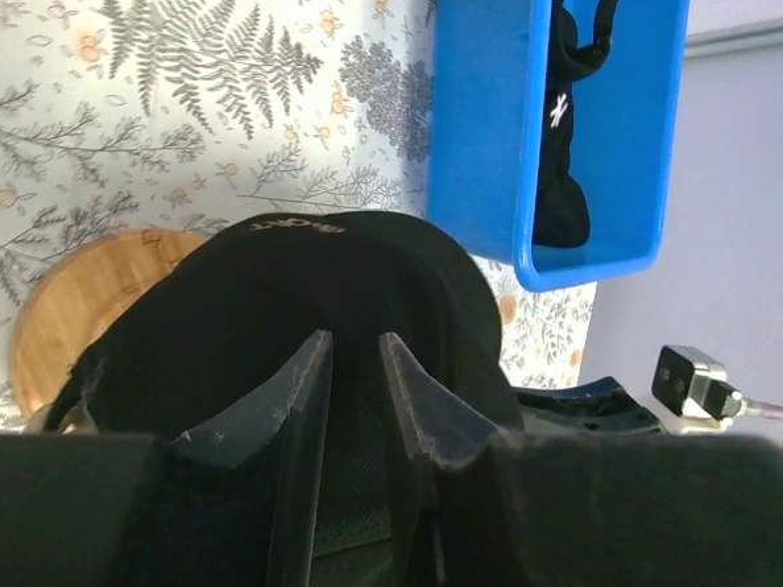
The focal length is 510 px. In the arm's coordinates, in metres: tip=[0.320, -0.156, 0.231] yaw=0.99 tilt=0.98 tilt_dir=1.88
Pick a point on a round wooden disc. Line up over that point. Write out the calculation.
Round wooden disc: pixel (90, 289)
Going straight down, the gripper lands at: (268, 314)
Error right in the image ~ -0.015 m
Error up in the image ~ -0.014 m, ignoring height (the point only appears above the landing spot because of the viewpoint)
Image right, in the arm's axes = (cos(yaw), sin(yaw)) = (cos(0.99), sin(0.99)) = (0.549, 0.836)
Image up, in the arm's axes = (-sin(yaw), cos(yaw)) = (-0.836, 0.549)
Move = error right * image right + error up * image up = -0.015 * (0.549, 0.836) + (-0.014) * (-0.836, 0.549) = (0.003, -0.020) m
Target = tip + move = (0.320, -0.156) + (0.003, -0.020) = (0.323, -0.176) m
Length of the move = sqrt(0.003**2 + (-0.020)**2) = 0.02022 m
Already lined up (within 0.02 m)? 0.02022 >= 0.02, so no
